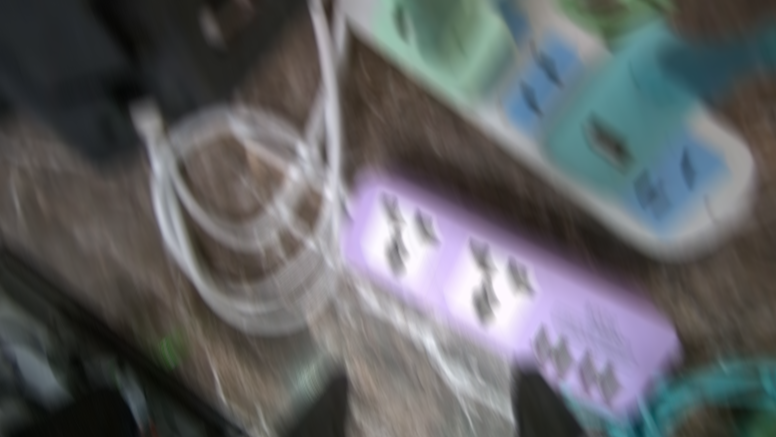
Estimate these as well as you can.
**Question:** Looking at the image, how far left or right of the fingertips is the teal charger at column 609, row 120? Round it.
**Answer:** Right by 0.05 meters

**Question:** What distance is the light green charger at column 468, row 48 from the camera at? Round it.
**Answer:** 0.09 meters

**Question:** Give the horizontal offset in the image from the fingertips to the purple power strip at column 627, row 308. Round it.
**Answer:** Right by 0.08 meters

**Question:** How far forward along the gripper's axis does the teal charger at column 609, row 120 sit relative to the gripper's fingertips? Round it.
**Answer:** 0.02 meters

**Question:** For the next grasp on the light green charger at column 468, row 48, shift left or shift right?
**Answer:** Right

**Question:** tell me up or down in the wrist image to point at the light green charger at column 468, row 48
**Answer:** Up

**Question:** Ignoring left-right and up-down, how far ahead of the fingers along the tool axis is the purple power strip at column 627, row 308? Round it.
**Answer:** 0.04 meters

